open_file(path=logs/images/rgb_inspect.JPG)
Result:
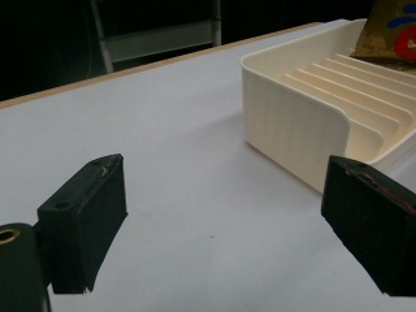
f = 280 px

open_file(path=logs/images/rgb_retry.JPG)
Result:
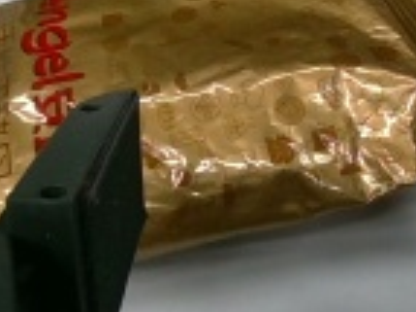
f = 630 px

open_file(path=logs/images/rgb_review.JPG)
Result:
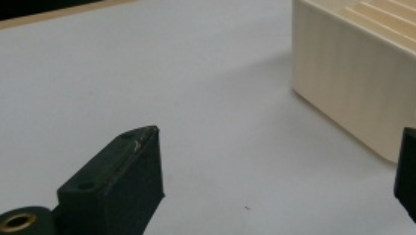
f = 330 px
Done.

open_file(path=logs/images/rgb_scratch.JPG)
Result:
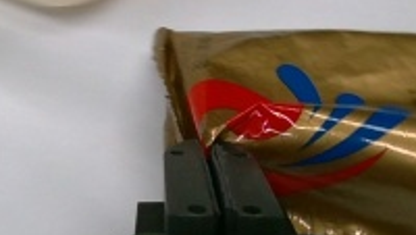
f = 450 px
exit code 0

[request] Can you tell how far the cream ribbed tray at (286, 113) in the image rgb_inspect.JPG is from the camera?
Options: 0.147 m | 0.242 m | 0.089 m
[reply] 0.242 m
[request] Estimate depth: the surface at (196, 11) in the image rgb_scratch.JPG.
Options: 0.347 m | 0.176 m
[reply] 0.176 m
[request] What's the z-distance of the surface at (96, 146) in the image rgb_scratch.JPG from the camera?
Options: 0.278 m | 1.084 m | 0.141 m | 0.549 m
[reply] 0.141 m
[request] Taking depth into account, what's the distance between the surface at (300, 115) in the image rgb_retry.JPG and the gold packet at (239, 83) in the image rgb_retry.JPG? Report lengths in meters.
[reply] 0.015 m.
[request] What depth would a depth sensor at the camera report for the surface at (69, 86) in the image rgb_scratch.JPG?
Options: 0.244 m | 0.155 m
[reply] 0.155 m
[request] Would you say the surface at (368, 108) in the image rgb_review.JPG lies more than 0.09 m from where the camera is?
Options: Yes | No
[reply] Yes
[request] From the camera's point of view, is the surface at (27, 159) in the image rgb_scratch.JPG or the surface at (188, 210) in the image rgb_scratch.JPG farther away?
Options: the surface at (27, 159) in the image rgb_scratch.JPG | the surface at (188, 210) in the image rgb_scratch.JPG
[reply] the surface at (27, 159) in the image rgb_scratch.JPG
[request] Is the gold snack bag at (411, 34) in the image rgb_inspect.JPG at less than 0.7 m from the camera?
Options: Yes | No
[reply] Yes
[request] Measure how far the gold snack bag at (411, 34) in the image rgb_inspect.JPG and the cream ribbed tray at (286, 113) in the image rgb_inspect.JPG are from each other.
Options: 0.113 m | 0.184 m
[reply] 0.184 m
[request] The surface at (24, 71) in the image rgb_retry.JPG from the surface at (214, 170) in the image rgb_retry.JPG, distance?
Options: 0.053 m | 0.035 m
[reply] 0.053 m
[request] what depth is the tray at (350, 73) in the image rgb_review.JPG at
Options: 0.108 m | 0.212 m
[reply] 0.212 m
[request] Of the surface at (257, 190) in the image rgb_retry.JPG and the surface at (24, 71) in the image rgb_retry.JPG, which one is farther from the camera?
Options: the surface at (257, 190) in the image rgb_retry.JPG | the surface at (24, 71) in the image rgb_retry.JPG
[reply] the surface at (24, 71) in the image rgb_retry.JPG
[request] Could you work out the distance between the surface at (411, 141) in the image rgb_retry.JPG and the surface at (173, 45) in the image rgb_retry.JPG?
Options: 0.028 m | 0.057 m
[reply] 0.057 m
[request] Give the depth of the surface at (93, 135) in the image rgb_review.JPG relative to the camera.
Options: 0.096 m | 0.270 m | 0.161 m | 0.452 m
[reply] 0.270 m
